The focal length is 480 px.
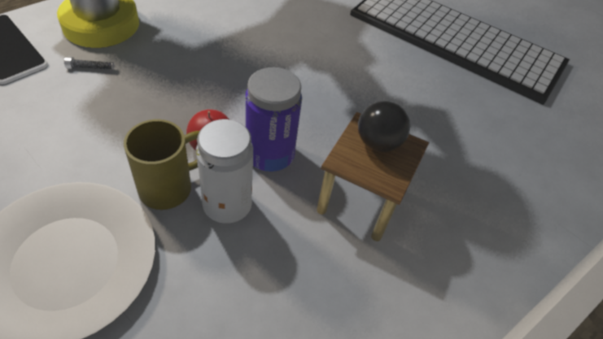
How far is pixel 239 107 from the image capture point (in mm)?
705

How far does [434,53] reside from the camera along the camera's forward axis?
32.35 inches

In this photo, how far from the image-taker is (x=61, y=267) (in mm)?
520

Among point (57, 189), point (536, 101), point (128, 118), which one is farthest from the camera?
point (536, 101)

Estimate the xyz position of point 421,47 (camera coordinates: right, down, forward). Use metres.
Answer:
(0.205, -0.209, 0.829)

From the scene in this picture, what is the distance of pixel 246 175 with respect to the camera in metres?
0.521

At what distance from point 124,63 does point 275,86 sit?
32.1 centimetres

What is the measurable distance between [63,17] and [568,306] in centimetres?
76.8

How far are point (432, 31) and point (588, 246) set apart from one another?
1.395ft

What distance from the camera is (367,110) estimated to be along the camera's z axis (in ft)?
1.709

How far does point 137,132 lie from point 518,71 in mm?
604

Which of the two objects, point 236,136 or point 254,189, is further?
point 254,189

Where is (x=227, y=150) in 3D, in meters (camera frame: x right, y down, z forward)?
(-0.076, -0.019, 0.488)

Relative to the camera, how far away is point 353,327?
518 mm

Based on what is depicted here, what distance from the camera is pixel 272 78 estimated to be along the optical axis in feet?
1.836

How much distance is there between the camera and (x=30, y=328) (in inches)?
18.45

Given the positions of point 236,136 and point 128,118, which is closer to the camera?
point 236,136
